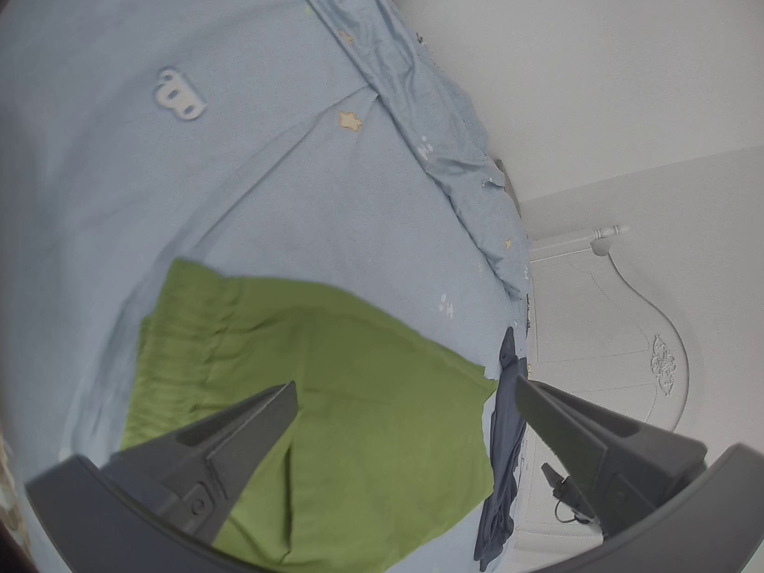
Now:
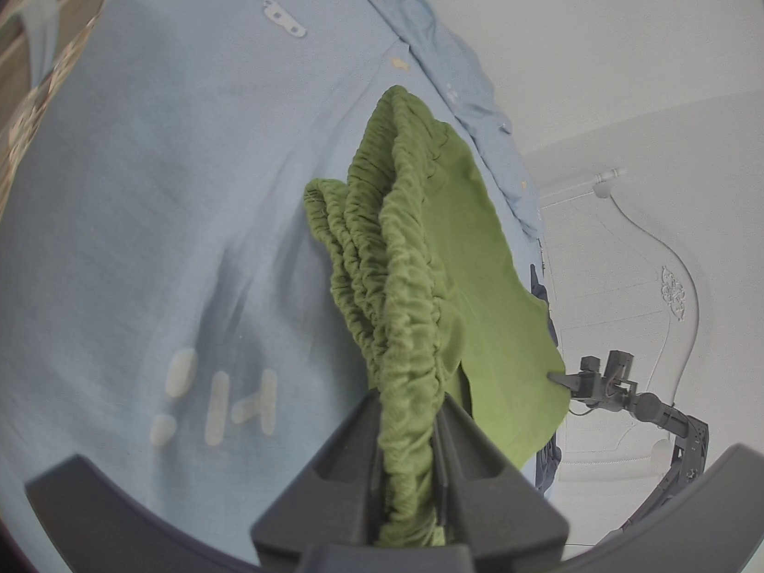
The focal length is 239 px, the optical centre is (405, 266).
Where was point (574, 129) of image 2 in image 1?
[578, 179]
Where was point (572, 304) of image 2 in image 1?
[554, 368]
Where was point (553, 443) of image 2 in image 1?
[505, 515]
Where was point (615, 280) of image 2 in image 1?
[604, 347]
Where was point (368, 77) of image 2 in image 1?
[280, 153]
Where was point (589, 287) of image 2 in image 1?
[575, 351]
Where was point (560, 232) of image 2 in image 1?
[551, 288]
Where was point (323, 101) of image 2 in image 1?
[187, 212]
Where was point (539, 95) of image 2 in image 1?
[544, 142]
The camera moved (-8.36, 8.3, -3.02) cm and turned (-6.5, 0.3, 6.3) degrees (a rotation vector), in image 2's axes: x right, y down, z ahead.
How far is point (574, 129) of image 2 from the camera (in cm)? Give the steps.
In image 1: (578, 179)
Lens distortion: too large to triangulate
Estimated depth ≈ 130.0 cm
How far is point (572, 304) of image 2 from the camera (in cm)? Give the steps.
In image 1: (554, 368)
Lens distortion: too large to triangulate
Estimated depth ≈ 89.9 cm
